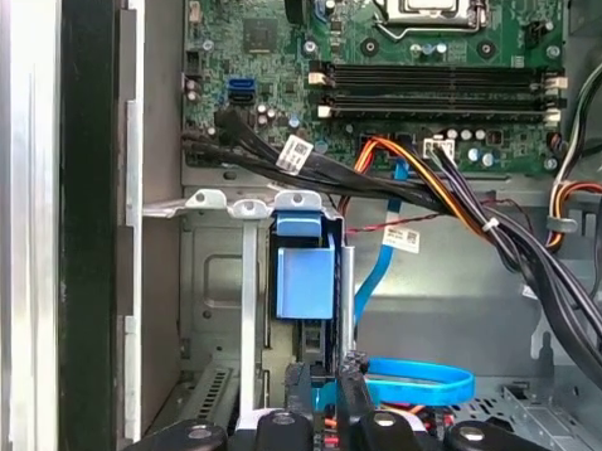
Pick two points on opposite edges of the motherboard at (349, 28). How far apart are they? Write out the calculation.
Actual size ≈ 24.4 cm
Edges: (187, 28), (563, 28)
Size in pixels = 563 - 187 = 376 px
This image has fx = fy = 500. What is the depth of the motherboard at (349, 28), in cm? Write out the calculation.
Distance = focal length × actual size / size in pixels = 500 × 24.4 / 376 = 32.4 cm
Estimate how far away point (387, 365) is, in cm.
23.2
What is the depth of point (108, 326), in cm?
17.0
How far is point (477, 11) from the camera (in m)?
0.317
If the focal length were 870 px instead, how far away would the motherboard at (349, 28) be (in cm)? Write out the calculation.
Distance = focal length × actual size / size in pixels = 870 × 24.4 / 376 = 56.5 cm
